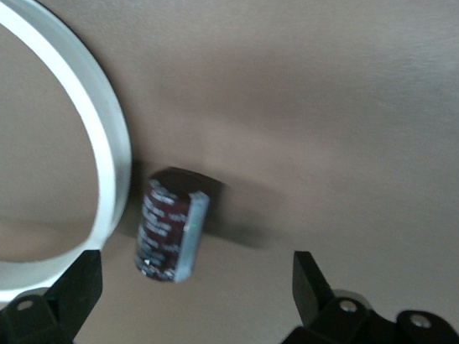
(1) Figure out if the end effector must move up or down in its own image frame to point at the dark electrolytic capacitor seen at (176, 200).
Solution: Nudge it up.
